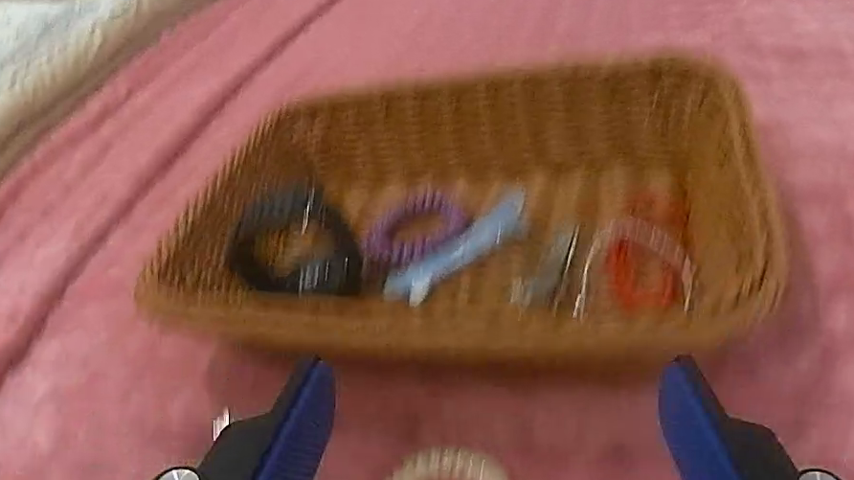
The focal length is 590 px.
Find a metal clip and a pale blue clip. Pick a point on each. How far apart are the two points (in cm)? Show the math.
Metal clip: pixel (551, 272), depth ≈ 25.9 cm
Pale blue clip: pixel (465, 253), depth ≈ 27.4 cm
Gap across the image ≈ 3.9 cm
Depth gap = 27.4 - 25.9 = 1.5 cm
Total distance = √(gap across the image² + depth gap²) = √(3.9² + 1.5²) = 4.2 cm
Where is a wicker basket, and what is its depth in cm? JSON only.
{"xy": [762, 215], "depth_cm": 19.7}
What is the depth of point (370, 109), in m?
0.356
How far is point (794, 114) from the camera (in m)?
0.340
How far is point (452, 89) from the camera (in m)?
0.338
